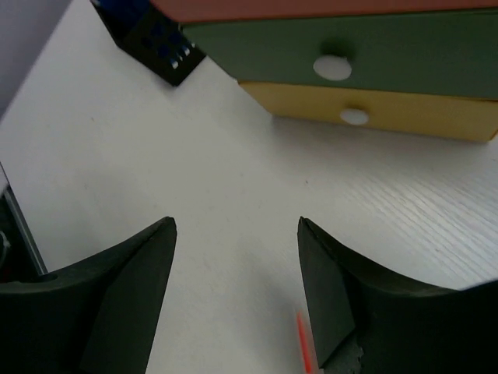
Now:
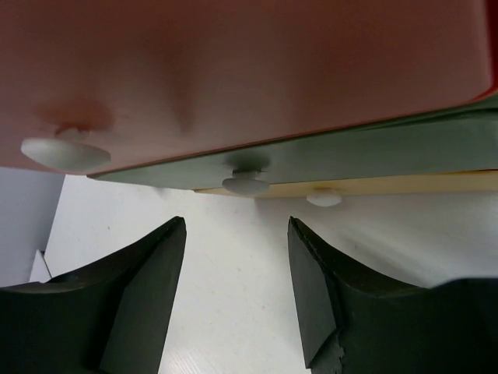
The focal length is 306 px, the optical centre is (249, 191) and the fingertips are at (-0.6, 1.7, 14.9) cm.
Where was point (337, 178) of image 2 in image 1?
[393, 90]
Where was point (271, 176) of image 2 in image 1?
[356, 69]
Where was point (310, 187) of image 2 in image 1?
[345, 103]
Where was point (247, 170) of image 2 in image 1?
[338, 54]
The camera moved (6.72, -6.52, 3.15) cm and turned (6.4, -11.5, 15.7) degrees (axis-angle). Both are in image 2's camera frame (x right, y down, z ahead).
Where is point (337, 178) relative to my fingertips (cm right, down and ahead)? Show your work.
In image 1: (393, 90)
Lens distortion: small
With the camera's turn undone = (393, 90) rotated by (-6.4, 11.5, -15.7) degrees = (436, 71)
Parallax in y = 71 - 178 = -107 px
Pixels from centre = 71 - 191 = -120 px
Depth = (focal length * move down - pixels from centre * move ahead) / parallax = (306 * (-6.52) - (-120) * 3.15) / (-107) = (-1995.12 - (-378)) / (-107) = -1617.12 / (-107) = 15.1 cm
Right of the camera = (x - centre x) * depth / focal length = (337 - 249) * 15.1 / 306 = 4.3 cm
Down from the camera = (y - centre y) * depth / focal length = (178 - 191) * 15.1 / 306 = -0.6 cm
From the fingertips = (right, down, depth) - fingertips = (4.3, -0.6, 15.1) - (-0.6, 1.7, 14.9) = (4.9, -2.3, 0.2) cm
Is that point where the fingertips would close? no
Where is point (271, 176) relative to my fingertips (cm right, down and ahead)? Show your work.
In image 1: (356, 69)
Lens distortion: small
With the camera's turn undone = (356, 69) rotated by (-6.4, 11.5, -15.7) degrees = (388, 65)
Parallax in x = 388 - 271 = 117 px
Pixels from centre = 388 - 249 = 139 px
Depth = (focal length * move right - pixels from centre * move ahead) / parallax = (306 * 6.72 - 139 * 3.15) / 117 = (2056.32 - 437.85) / 117 = 1618.47 / 117 = 13.8 cm
Right of the camera = (x - centre x) * depth / focal length = (271 - 249) * 13.8 / 306 = 1.0 cm
Down from the camera = (y - centre y) * depth / focal length = (176 - 191) * 13.8 / 306 = -0.7 cm
From the fingertips = (right, down, depth) - fingertips = (1.0, -0.7, 13.8) - (-0.6, 1.7, 14.9) = (1.6, -2.4, -1.1) cm
Is that point where the fingertips would close? no
